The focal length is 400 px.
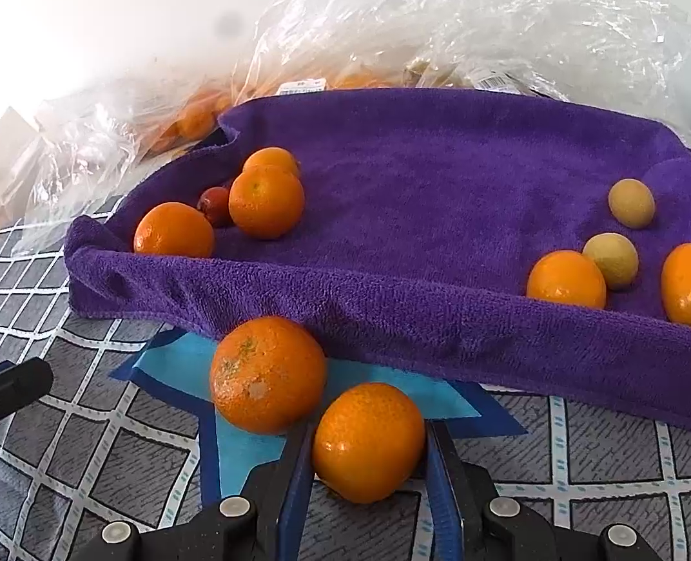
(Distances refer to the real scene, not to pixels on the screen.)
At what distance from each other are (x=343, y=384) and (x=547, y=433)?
7.4cm

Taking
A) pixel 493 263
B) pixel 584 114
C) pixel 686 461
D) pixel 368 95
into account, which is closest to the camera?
pixel 686 461

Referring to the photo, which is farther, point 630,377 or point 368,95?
point 368,95

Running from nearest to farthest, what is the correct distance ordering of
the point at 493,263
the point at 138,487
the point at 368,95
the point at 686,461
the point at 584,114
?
the point at 686,461 → the point at 138,487 → the point at 493,263 → the point at 584,114 → the point at 368,95

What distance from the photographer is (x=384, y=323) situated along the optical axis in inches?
4.98

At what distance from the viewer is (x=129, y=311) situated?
186mm

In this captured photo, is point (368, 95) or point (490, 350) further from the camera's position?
point (368, 95)

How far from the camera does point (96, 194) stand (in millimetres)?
302

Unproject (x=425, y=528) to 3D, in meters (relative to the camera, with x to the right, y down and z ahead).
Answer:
(0.023, 0.072, 0.098)

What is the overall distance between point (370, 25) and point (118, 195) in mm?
278

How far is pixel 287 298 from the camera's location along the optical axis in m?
0.14

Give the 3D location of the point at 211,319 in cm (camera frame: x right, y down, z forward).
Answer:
(-5.6, 1.5, 15.9)

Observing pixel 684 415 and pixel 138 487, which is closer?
pixel 684 415

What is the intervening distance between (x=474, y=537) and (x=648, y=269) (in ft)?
0.51

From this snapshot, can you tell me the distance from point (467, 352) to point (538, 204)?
0.371ft

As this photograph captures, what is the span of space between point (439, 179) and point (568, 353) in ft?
0.47

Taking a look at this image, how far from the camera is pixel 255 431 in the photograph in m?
0.12

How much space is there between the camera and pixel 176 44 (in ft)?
1.38

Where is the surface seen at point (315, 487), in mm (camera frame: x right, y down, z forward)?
(-10, 65, 113)

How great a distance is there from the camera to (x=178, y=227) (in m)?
0.17

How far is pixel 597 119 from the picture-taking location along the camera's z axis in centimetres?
21.9

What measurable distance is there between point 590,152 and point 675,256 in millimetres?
132

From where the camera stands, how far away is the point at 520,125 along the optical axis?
24.5 cm
